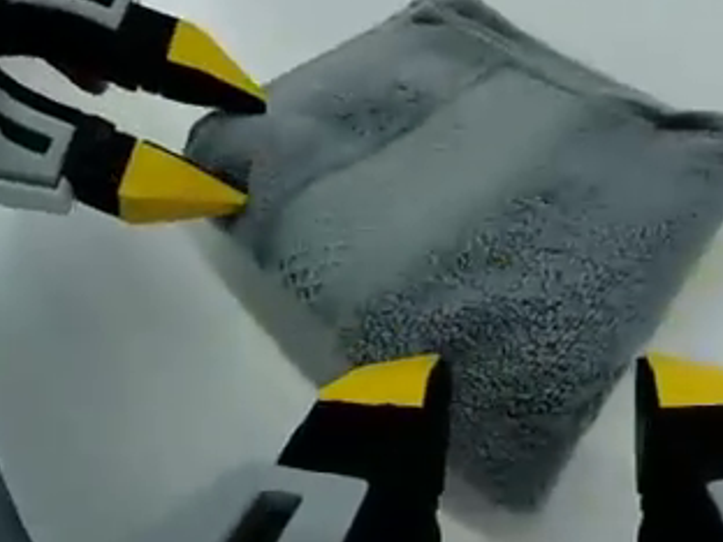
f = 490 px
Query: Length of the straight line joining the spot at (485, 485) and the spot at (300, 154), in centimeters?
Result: ~13.1 cm
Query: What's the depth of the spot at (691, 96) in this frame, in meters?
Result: Estimated at 0.199 m.
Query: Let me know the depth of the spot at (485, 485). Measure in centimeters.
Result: 14.6 cm from the camera.
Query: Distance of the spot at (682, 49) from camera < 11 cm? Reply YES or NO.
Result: NO
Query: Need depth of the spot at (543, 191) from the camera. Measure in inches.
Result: It's roughly 5.7 in from the lens.
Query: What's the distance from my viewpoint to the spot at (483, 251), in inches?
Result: Estimated at 5.6 in.
